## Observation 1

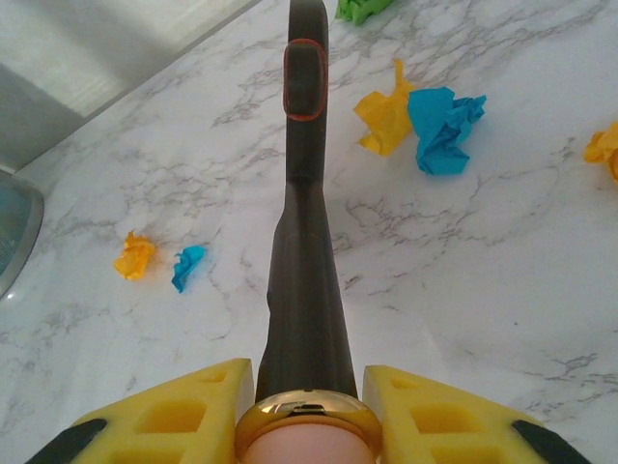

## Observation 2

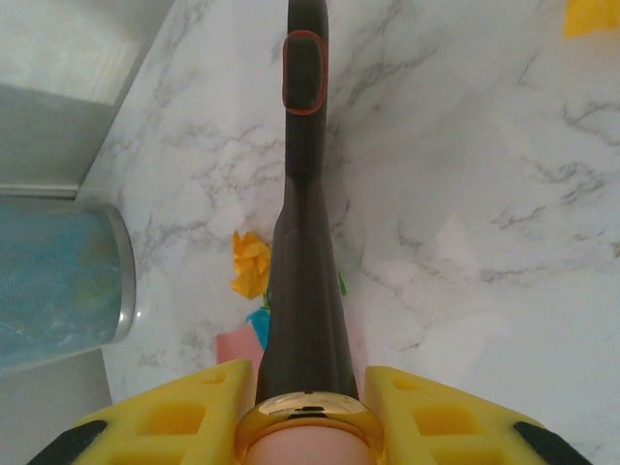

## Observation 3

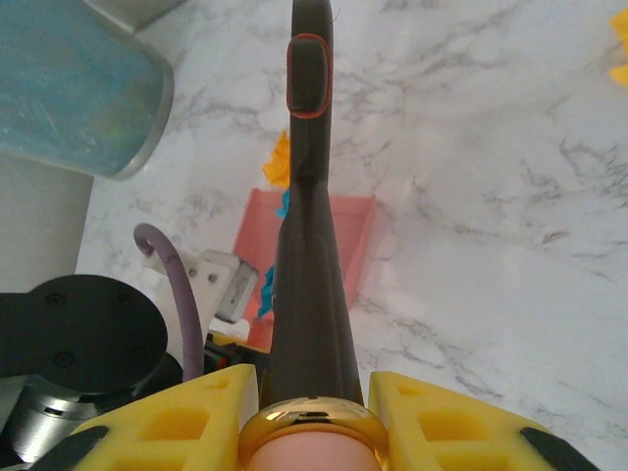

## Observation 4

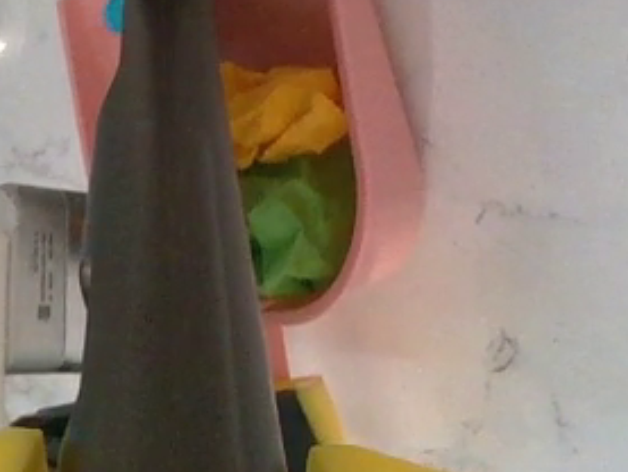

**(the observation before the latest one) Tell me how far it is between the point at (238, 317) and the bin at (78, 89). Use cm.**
38.4 cm

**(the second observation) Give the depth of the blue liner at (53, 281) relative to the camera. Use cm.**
43.8 cm

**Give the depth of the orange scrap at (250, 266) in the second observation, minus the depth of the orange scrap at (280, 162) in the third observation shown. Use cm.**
-6.0 cm

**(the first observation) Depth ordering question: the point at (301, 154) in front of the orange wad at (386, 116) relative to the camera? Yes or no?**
yes

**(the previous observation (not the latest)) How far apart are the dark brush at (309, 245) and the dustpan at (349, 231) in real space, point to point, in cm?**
21.6 cm

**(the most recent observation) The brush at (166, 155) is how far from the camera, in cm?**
11.5 cm

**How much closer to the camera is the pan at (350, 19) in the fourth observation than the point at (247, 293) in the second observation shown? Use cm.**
8.9 cm

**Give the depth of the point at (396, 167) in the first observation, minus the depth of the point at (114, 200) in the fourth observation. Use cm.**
16.6 cm

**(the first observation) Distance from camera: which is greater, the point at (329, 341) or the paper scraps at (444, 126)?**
the paper scraps at (444, 126)

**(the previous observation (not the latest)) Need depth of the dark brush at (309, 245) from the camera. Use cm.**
11.9 cm

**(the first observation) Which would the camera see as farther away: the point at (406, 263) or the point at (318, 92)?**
the point at (406, 263)

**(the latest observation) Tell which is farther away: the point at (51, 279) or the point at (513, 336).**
the point at (513, 336)

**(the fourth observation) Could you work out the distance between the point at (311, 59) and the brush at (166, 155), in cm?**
15.2 cm

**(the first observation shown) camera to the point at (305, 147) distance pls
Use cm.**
15.9 cm

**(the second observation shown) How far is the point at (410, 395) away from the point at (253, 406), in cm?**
3.2 cm

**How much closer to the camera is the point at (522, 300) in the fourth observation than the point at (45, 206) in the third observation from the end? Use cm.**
26.3 cm

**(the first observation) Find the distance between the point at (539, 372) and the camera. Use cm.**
18.8 cm

